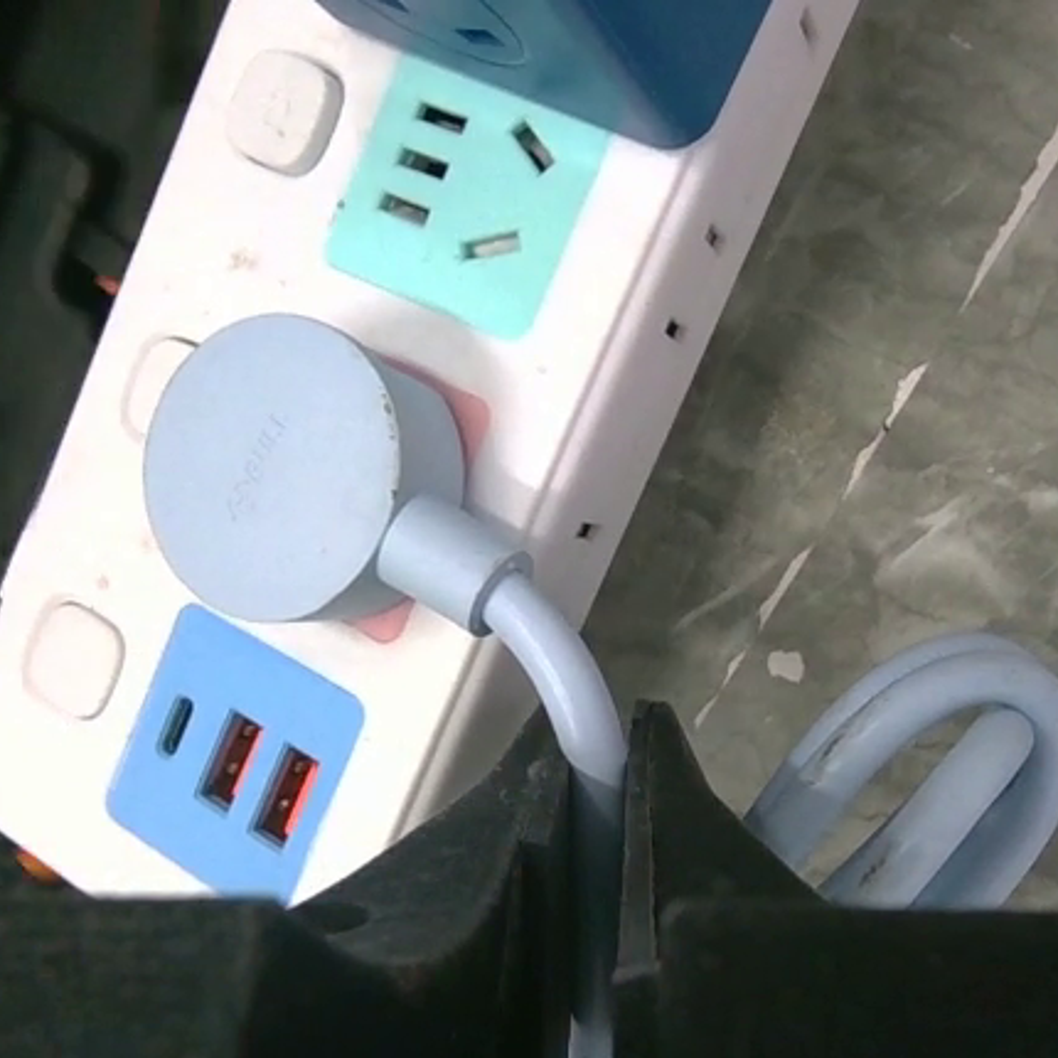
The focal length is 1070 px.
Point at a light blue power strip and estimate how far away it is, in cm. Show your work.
Position in the image: (230, 687)
Edge pixels: (187, 871), (278, 653)
Span in pixels = sqrt((278 - 187)^2 + (871 - 653)^2) = 236 px
True span ≈ 3.4 cm
Depth = focal length * true span / span in pixels = 1070 * 3.4 / 236 = 15.4 cm
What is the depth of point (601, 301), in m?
0.14
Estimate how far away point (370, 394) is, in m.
0.12
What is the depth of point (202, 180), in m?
0.15
